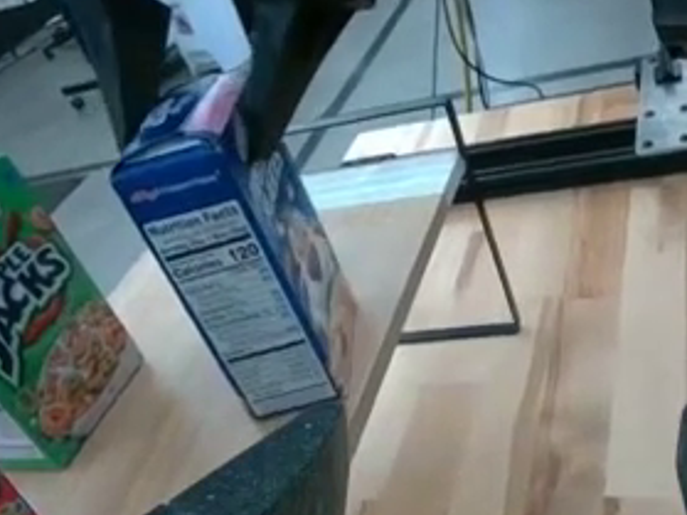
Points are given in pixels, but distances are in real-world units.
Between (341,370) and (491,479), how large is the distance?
164 millimetres

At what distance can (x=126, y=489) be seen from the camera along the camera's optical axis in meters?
0.336

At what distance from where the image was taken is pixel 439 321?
58.6 cm

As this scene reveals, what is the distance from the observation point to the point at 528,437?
1.523ft

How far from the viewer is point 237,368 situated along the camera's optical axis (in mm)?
320

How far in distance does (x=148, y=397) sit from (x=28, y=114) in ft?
15.890

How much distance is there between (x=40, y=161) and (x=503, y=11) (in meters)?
2.332

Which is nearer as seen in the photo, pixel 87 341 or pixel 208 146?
pixel 208 146

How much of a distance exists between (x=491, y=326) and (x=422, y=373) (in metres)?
0.060

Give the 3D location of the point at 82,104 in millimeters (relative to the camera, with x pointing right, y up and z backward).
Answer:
(-1407, 828, -4614)

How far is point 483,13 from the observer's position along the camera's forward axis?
11.904ft

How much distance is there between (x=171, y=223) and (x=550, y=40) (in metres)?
3.105

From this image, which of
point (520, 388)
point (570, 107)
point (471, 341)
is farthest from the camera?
point (570, 107)

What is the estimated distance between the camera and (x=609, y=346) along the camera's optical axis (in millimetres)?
499

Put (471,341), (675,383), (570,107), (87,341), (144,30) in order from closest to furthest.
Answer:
(144,30) < (87,341) < (675,383) < (471,341) < (570,107)

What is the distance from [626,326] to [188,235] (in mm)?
330

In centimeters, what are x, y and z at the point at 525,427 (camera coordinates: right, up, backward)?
(11.1, -10.3, -47.1)

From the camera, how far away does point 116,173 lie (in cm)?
28.1

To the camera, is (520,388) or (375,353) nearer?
(375,353)

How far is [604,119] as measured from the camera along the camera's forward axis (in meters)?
0.740

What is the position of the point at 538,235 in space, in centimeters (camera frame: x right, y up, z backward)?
(15.6, 1.8, -62.7)

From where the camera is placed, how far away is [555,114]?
79.1 cm

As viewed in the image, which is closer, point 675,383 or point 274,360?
point 274,360
